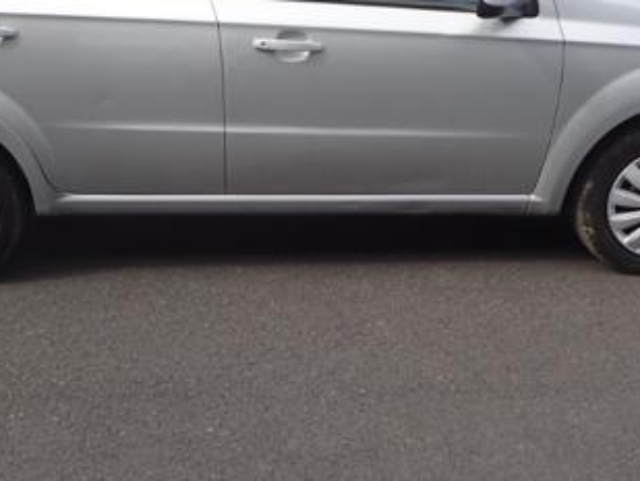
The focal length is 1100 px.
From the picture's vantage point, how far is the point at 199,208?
452 cm

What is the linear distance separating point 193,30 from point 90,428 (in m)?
1.57

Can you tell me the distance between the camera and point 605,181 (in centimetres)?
462

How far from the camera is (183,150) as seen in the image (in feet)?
14.3

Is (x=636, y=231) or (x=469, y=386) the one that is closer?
(x=469, y=386)

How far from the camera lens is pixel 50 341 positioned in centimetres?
408

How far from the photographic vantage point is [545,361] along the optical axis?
13.2 ft

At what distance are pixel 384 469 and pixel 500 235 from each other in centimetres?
204

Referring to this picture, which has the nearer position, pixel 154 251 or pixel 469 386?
pixel 469 386

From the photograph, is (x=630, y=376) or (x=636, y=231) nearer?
(x=630, y=376)

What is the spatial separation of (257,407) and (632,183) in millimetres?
1944

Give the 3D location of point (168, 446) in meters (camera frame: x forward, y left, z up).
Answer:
(3.44, 0.47, -0.64)

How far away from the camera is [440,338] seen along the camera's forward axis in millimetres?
4160

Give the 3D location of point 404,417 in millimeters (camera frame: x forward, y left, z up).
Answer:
(3643, -272, -569)

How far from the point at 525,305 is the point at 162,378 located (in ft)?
4.96

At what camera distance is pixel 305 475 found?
3.32 m

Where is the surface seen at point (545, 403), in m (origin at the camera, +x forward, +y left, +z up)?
(3.75, -0.75, -0.53)

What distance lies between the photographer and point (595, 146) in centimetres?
459

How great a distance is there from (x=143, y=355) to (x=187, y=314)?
1.18 feet

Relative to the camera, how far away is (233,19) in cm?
420

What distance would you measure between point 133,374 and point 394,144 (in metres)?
1.40
